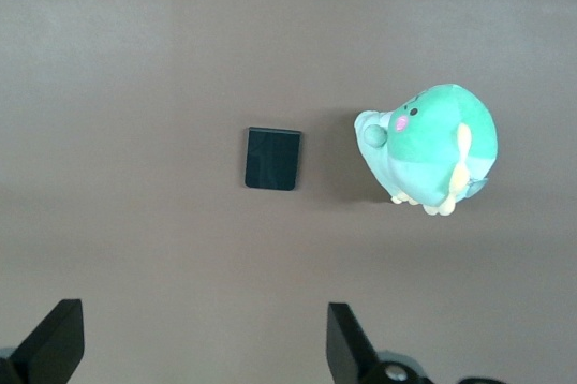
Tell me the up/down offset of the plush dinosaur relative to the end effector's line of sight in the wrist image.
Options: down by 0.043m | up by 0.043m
up by 0.043m
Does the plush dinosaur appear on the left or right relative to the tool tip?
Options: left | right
right
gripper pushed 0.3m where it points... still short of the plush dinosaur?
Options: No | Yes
No
